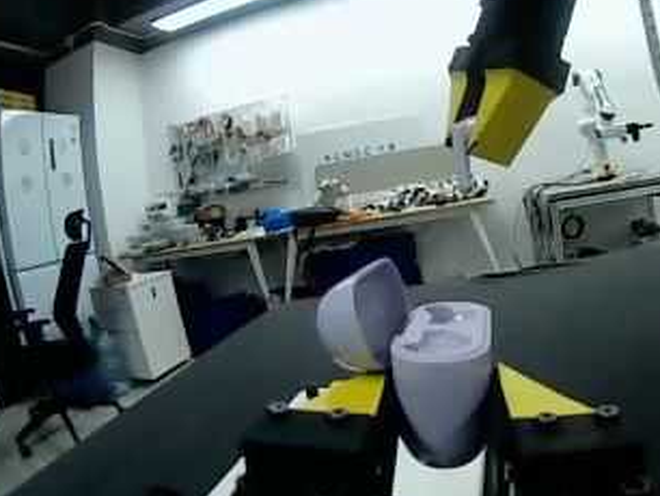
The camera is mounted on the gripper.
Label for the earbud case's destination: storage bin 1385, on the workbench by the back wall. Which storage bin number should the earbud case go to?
Bin 1385
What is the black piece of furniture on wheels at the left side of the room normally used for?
It is an office chair, used for sitting on while working.
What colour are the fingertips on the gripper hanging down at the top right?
Yellow
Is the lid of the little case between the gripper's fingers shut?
No, the lid is flipped open.
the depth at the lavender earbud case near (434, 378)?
0.09m.
